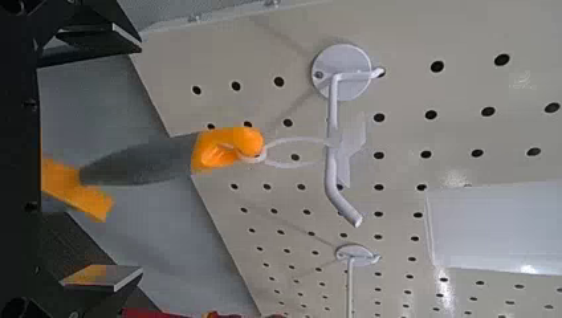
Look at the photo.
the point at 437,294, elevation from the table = 28 mm.
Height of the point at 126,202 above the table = 0 mm.
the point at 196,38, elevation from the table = 27 mm.
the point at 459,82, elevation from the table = 27 mm.
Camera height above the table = 188 mm.
